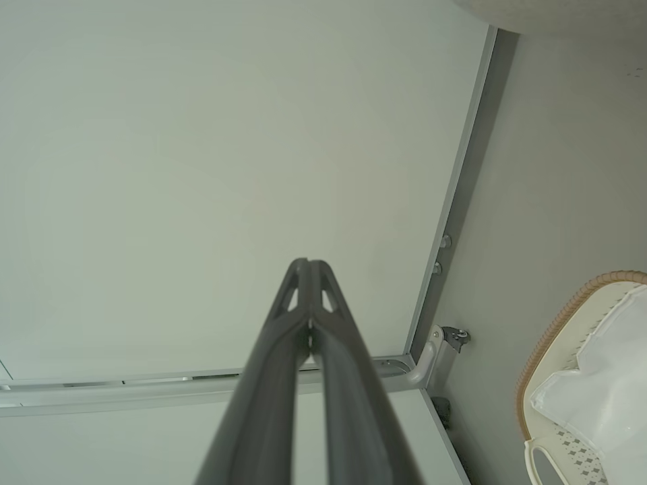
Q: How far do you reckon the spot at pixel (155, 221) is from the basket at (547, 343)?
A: approximately 710 millimetres
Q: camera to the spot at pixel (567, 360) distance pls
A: approximately 438 millimetres
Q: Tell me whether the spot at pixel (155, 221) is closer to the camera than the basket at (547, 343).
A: no
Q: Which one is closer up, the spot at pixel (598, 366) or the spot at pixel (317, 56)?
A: the spot at pixel (598, 366)
